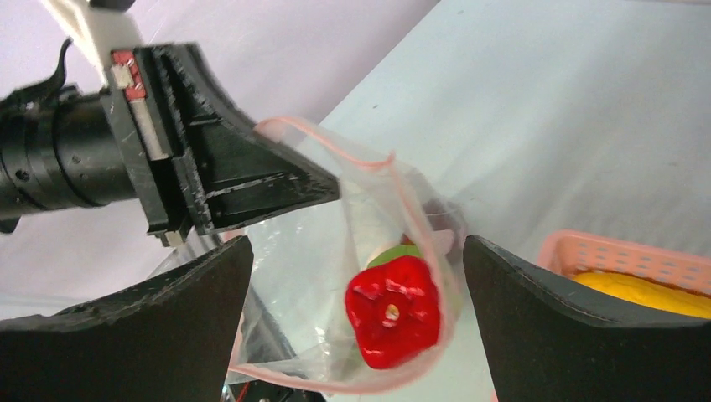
Input: Before I pick it up, is the red pepper located at x=391, y=293 wider than 3.7 centimeters? (Y/N)
Output: Y
Input: Could you estimate how far the red pepper located at x=391, y=293 is from the camera?
Output: About 26 centimeters from the camera.
